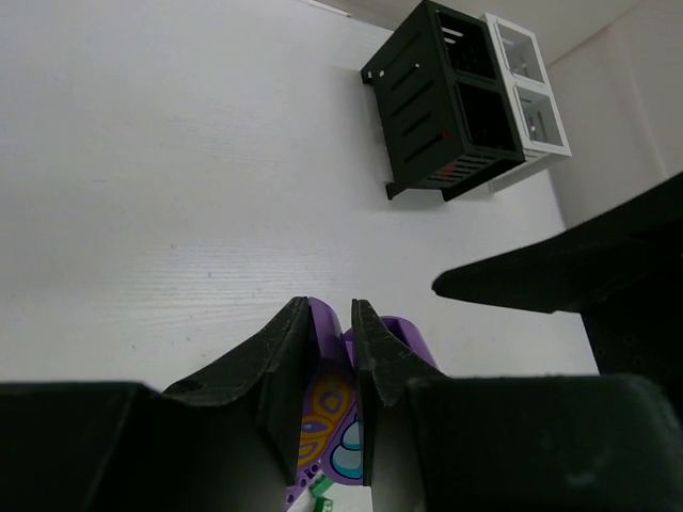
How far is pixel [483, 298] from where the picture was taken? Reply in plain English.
It's roughly 17.0 cm from the lens.
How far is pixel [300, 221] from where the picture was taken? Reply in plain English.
It's roughly 45.5 cm from the lens.
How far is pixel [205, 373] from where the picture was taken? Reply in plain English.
It's roughly 8.0 cm from the lens.
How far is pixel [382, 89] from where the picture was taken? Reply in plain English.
It's roughly 52.9 cm from the lens.
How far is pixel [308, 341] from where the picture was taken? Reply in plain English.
It's roughly 10.1 cm from the lens.
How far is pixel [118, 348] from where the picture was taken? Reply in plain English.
It's roughly 33.7 cm from the lens.
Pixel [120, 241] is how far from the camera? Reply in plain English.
35.7 cm, roughly.
